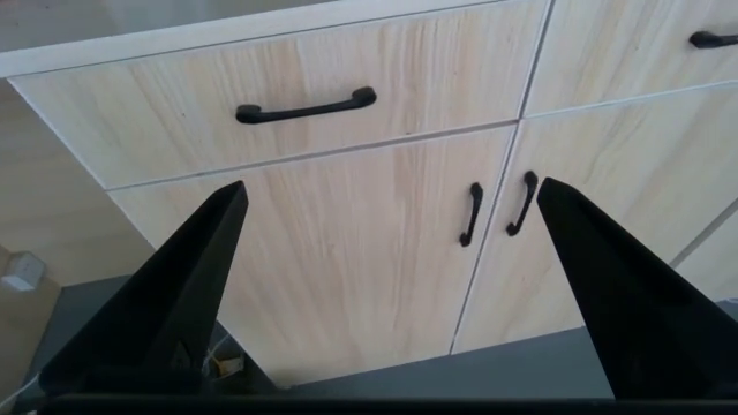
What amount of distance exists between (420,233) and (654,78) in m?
0.374

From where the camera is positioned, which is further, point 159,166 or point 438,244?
point 438,244

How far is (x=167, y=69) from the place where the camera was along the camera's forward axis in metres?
0.306

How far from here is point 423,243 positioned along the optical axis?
657 mm

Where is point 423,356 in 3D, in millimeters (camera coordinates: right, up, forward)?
(150, -410, 1039)

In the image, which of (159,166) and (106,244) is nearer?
(159,166)

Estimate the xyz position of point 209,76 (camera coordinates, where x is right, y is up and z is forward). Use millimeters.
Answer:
(-136, 112, 321)

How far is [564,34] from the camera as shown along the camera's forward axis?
38.2 cm

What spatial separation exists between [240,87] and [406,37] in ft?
0.507

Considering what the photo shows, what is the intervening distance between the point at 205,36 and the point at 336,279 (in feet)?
1.559

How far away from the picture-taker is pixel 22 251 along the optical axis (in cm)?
118.4

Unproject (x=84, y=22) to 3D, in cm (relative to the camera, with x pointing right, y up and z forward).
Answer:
(-24.5, 16.0, 32.3)

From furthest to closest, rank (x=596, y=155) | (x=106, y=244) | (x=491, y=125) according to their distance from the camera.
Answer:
1. (x=106, y=244)
2. (x=596, y=155)
3. (x=491, y=125)

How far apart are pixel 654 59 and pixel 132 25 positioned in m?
0.553

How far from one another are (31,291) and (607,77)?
1626mm

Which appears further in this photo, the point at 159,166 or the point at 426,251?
the point at 426,251

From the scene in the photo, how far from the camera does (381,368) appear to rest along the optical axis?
1059mm

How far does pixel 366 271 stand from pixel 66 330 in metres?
1.140

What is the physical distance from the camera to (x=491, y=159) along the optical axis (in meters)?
0.511

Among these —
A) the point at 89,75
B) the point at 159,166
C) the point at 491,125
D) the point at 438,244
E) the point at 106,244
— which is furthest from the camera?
the point at 106,244

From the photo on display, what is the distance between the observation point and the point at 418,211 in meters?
0.568

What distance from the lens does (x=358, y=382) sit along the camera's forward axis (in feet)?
3.331

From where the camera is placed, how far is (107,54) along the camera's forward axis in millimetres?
294
